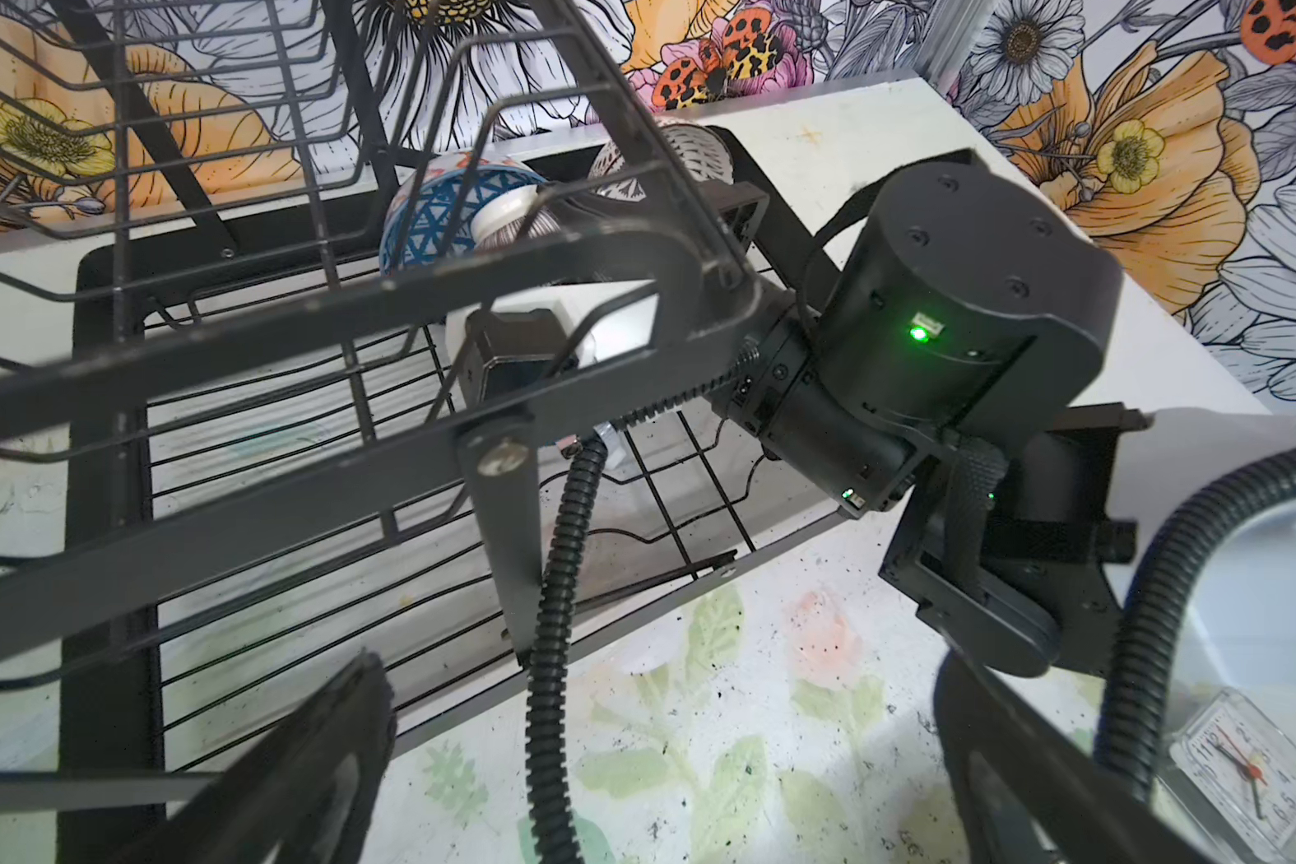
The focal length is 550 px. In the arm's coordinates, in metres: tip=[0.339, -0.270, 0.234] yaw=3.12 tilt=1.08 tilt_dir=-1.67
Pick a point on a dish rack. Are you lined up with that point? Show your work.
Dish rack: pixel (292, 517)
Going straight down, the gripper lands at: (598, 757)
Error right in the image ≈ -0.057 m
Error up in the image ≈ 0.019 m
Image right, in the arm's axes = (cos(yaw), sin(yaw)) = (cos(3.12), sin(3.12)) = (-1.000, 0.022)
Image up, in the arm's axes = (-sin(yaw), cos(yaw)) = (-0.022, -1.000)
Move = error right × image right + error up × image up = -0.057 × (-1.000, 0.022) + 0.019 × (-0.022, -1.000) = (0.057, -0.020) m
New position = tip + move = (0.339, -0.270) + (0.057, -0.020) = (0.396, -0.290) m
Length of the move = √(0.057² + (-0.020)²) = 0.060 m
Lined up (within 0.02 m)? 0.060 ≥ 0.02, so no
